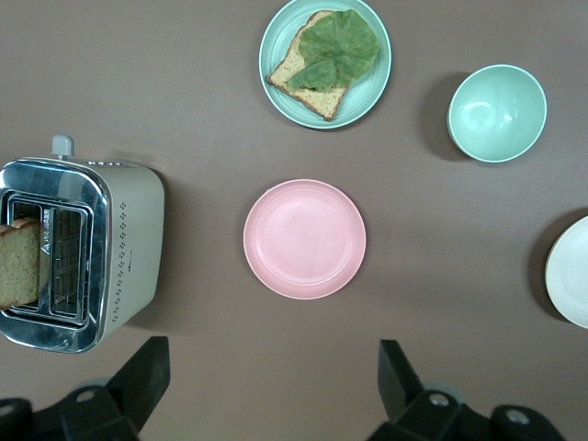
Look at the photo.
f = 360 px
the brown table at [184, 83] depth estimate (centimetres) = 57.0
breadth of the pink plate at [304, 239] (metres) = 0.200
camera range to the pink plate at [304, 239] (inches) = 23.5
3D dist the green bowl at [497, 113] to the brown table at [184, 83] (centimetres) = 49.1
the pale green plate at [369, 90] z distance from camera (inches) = 21.6
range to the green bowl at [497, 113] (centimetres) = 53.7
